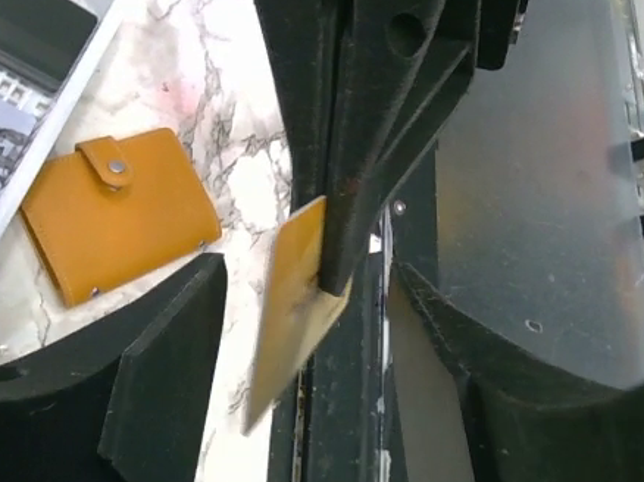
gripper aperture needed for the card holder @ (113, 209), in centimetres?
10.4 cm
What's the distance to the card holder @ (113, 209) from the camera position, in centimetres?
33.2 cm
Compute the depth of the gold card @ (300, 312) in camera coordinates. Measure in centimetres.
14.9 cm
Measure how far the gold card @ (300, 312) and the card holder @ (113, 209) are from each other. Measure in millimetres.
218 mm
